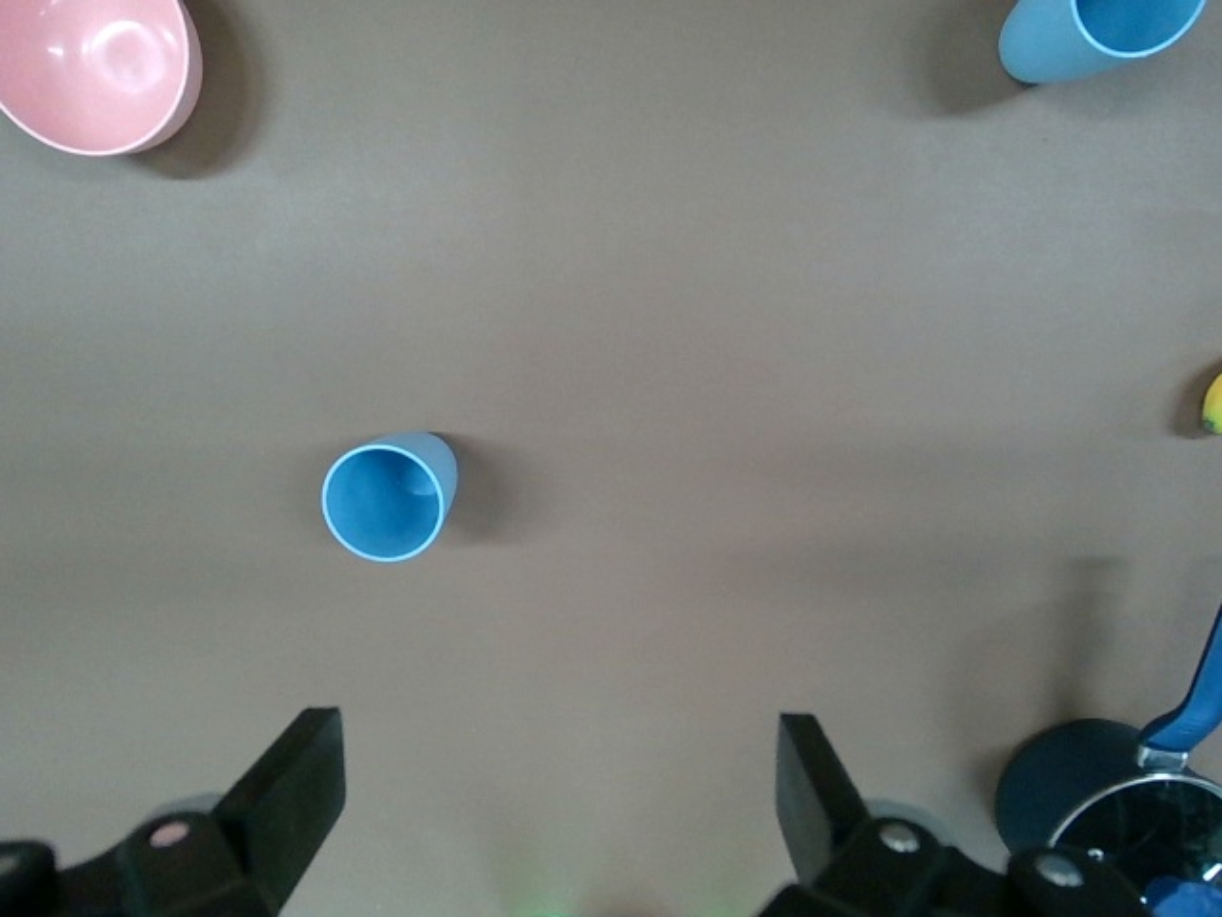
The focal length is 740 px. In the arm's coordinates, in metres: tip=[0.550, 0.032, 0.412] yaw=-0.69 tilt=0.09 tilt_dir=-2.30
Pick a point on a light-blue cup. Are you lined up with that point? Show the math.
Light-blue cup: pixel (388, 491)
Spot straight below the gripper: (598, 429)
Offset right in the picture ≈ -0.157 m
Offset up in the picture ≈ -0.040 m
Picture right, in the arm's axes = (cos(yaw), sin(yaw)) = (cos(-0.69), sin(-0.69)) = (0.771, -0.637)
Picture up, in the arm's axes = (-sin(yaw), cos(yaw)) = (0.637, 0.771)
Move = offset right × picture right + offset up × picture up = -0.157 × (0.771, -0.637) + (-0.040) × (0.637, 0.771) = (-0.147, 0.069) m
New position = tip + move = (0.550, 0.032) + (-0.147, 0.069) = (0.403, 0.101) m
Distance to move = √((-0.147)² + 0.069²) = 0.162 m
Lined up (within 0.02 m)? 0.162 ≥ 0.02, so no
